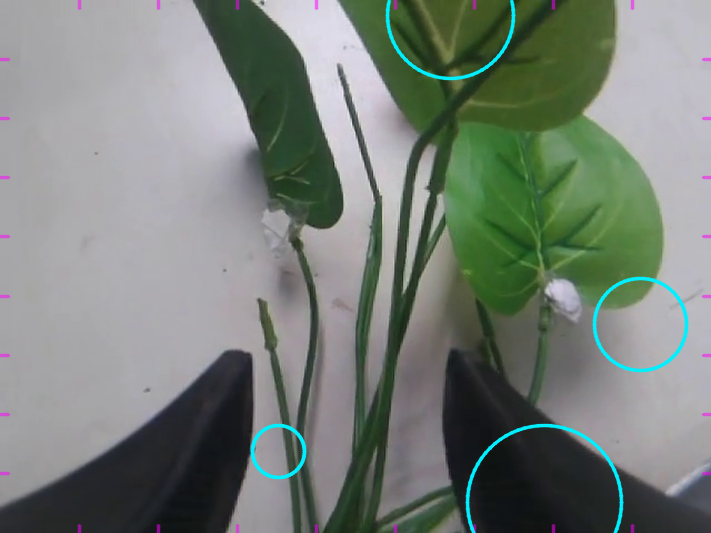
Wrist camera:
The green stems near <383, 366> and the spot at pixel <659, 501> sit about 15.9 centimetres from each other.
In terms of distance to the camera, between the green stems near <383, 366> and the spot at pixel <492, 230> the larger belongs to the green stems near <383, 366>.
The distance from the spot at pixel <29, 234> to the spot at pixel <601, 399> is 24.6 centimetres.
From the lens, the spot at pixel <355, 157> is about 24.4 centimetres away.
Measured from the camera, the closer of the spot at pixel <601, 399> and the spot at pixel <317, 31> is the spot at pixel <601, 399>.
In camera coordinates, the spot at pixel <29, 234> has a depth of 23.3 centimetres.
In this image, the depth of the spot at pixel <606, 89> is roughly 25.3 centimetres.
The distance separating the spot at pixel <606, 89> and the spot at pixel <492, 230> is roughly 12.1 centimetres.
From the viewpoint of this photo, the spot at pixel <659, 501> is 6.6 centimetres away.
